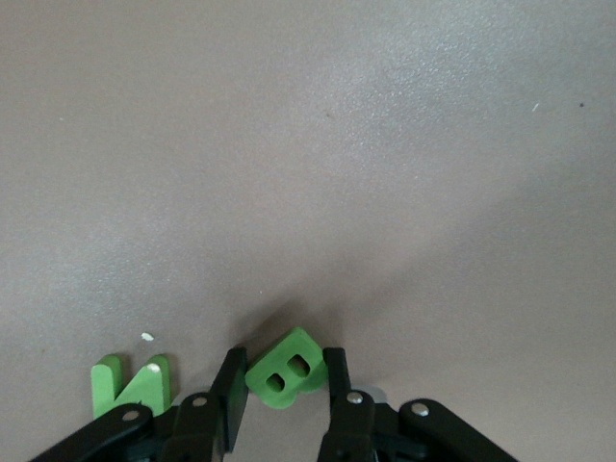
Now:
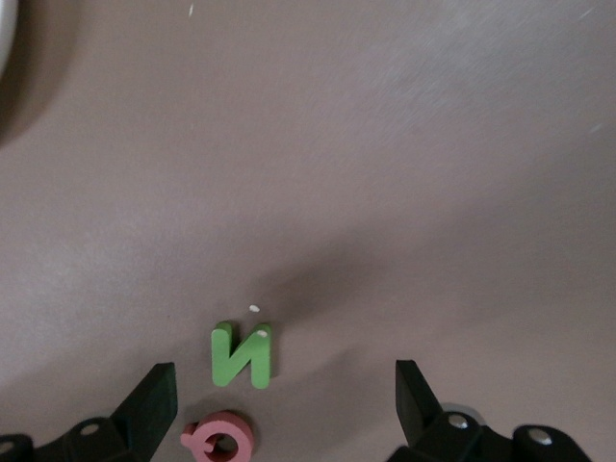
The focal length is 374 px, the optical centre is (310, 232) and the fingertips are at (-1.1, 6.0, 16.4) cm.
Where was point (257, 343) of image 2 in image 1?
[148, 380]
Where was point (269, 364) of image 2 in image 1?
[162, 404]
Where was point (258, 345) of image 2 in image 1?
[149, 383]
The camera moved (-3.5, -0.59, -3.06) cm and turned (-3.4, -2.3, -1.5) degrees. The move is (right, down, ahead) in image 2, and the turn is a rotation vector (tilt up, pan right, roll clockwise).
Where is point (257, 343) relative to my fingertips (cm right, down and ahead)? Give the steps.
Same point in image 1: (148, 380)
Lens distortion: small
Without the rotation = (148, 380) rotated by (3.4, 2.3, 1.5) degrees = (165, 349)
Parallax in x = 165 − 257 = -92 px
Pixels from centre = 165 − 310 = -145 px
Depth = (focal length × move right − pixels from centre × move ahead) ÷ parallax = (374 × (-3.5) − (-145) × (-3.06)) ÷ (-92) = (-1309 − 443.7) ÷ (-92) = -1752.7 ÷ (-92) = 19.1 cm
Right of the camera = (x − centre x) × depth ÷ focal length = (257 − 310) × 19.1 ÷ 374 = -2.7 cm
Down from the camera = (y − centre y) × depth ÷ focal length = (343 − 232) × 19.1 ÷ 374 = 5.7 cm
Offset = (right, down, depth) − fingertips = (-2.7, 5.7, 19.1) − (-1.1, 6.0, 16.4) = (-1.6, -0.3, 2.7) cm
If I closed now, would that point be between the fingertips? no
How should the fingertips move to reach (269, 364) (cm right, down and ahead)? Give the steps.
Same point in image 1: (162, 404)
Lens distortion: small
Without the rotation = (162, 404) rotated by (3.4, 2.3, 1.5) degrees = (178, 372)
Parallax in x = 178 − 269 = -91 px
Pixels from centre = 178 − 310 = -132 px
Depth = (focal length × move right − pixels from centre × move ahead) ÷ parallax = (374 × (-3.5) − (-132) × (-3.06)) ÷ (-91) = (-1309 − 403.92) ÷ (-91) = -1712.92 ÷ (-91) = 18.8 cm
Right of the camera = (x − centre x) × depth ÷ focal length = (269 − 310) × 18.8 ÷ 374 = -2.1 cm
Down from the camera = (y − centre y) × depth ÷ focal length = (364 − 232) × 18.8 ÷ 374 = 6.6 cm
Offset = (right, down, depth) − fingertips = (-2.1, 6.6, 18.8) − (-1.1, 6.0, 16.4) = (-1.0, 0.6, 2.4) cm
If I closed now, would that point be between the fingertips? no
